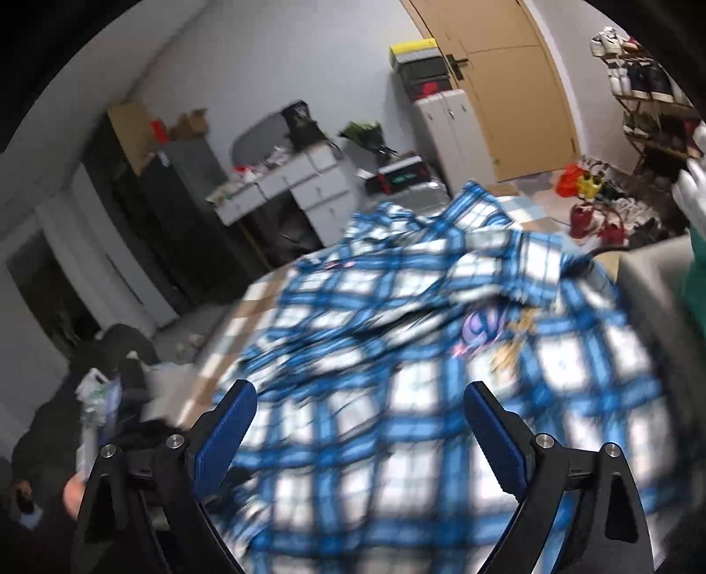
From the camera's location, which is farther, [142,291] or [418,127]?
[142,291]

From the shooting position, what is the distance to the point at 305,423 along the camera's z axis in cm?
27.7

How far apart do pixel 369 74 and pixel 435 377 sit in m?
1.892

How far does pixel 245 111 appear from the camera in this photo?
1502 millimetres

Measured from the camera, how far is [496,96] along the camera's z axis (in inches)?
49.76

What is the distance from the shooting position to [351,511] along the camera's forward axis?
0.182 meters

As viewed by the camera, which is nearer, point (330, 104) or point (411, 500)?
point (411, 500)

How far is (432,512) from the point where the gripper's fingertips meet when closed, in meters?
0.134

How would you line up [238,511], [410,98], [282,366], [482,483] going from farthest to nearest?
[410,98] > [282,366] > [238,511] > [482,483]

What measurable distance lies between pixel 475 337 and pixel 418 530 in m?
0.202

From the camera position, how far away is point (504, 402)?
0.663ft

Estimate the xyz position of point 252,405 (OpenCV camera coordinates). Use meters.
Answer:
(-0.045, 0.041, 0.101)

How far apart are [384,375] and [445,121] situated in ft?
4.343

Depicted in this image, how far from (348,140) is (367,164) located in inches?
8.29

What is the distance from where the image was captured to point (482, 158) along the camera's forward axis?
1.165 metres

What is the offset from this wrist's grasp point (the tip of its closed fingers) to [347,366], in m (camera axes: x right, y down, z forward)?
(-0.017, 0.036, 0.189)

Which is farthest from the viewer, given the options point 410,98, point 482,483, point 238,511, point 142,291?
point 142,291

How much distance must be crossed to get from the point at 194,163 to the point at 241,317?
5.663 feet

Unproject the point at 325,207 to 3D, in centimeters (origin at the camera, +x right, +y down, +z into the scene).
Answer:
(-21.3, -57.7, 153.8)

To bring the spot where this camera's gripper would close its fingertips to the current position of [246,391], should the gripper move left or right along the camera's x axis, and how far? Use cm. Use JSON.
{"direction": "left", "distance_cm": 4.6}

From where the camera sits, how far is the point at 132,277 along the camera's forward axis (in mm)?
2068

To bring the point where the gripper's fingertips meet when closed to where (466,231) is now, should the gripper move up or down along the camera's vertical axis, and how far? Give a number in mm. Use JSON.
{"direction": "up", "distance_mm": 146}

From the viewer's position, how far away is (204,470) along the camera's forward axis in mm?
60

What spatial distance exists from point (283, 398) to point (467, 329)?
23.9 centimetres

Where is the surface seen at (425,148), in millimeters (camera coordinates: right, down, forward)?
(396, -971, 1459)

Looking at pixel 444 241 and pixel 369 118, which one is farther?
pixel 369 118

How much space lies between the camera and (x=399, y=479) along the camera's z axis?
19.1 centimetres
